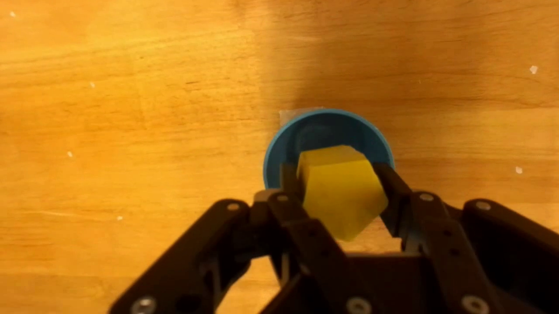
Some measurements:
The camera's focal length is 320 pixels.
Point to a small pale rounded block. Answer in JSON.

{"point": null}

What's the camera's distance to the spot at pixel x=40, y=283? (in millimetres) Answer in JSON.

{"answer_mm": 367}

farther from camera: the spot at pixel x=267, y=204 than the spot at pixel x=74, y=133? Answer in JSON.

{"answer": false}

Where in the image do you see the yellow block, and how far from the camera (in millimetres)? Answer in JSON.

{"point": [343, 196], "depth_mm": 142}

